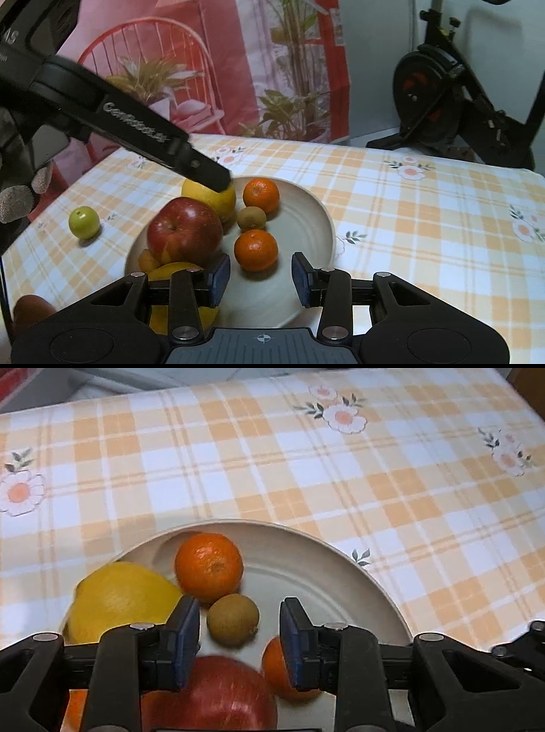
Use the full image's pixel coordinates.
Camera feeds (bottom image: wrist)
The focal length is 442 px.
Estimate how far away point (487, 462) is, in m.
0.362
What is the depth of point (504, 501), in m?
0.336
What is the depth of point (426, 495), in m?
0.328
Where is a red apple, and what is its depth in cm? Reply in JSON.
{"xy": [224, 699], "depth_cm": 16.3}
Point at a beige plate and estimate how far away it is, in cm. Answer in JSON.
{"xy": [365, 593], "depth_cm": 24.9}
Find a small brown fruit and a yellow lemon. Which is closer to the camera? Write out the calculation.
Small brown fruit: pixel (232, 620), depth: about 22.5 cm
Yellow lemon: pixel (118, 605), depth: about 19.0 cm
Depths: 19.0 < 22.5
Closer: yellow lemon
